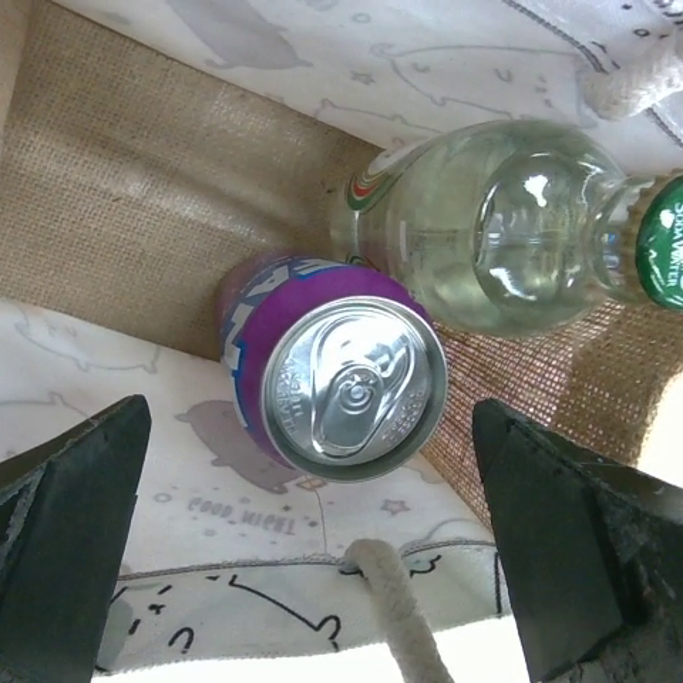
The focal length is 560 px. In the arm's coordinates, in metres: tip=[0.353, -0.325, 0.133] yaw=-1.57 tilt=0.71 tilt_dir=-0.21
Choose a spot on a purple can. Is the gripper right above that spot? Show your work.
Purple can: at (345, 376)
Where the gripper would land: (311, 412)
Offset right in the image ≈ 0.010 m
Offset up in the image ≈ 0.009 m
Image right, in the arm's axes = (cos(yaw), sin(yaw)) = (cos(-1.57), sin(-1.57)) = (0.001, -1.000)
Image up, in the arm's axes = (-sin(yaw), cos(yaw)) = (1.000, 0.001)
Move = offset right * image right + offset up * image up = 0.010 * (0.001, -1.000) + 0.009 * (1.000, 0.001) = (0.009, -0.010) m
Target = tip + move = (0.353, -0.325) + (0.009, -0.010) = (0.362, -0.335) m
Distance to move = sqrt(0.009^2 + (-0.010)^2) = 0.013 m
Lined up (within 0.02 m)? 0.013 < 0.02, so yes
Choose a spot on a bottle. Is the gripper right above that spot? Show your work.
Bottle: at (515, 235)
Where the gripper would land: (311, 412)
Offset right in the image ≈ 0.052 m
Offset up in the image ≈ 0.046 m
Image right, in the arm's axes = (cos(yaw), sin(yaw)) = (cos(-1.57), sin(-1.57)) = (0.001, -1.000)
Image up, in the arm's axes = (-sin(yaw), cos(yaw)) = (1.000, 0.001)
Move = offset right * image right + offset up * image up = 0.052 * (0.001, -1.000) + 0.046 * (1.000, 0.001) = (0.046, -0.052) m
Target = tip + move = (0.353, -0.325) + (0.046, -0.052) = (0.399, -0.377) m
Distance to move = sqrt(0.046^2 + (-0.052)^2) = 0.069 m
Lined up (within 0.02 m)? 0.069 >= 0.02, so no
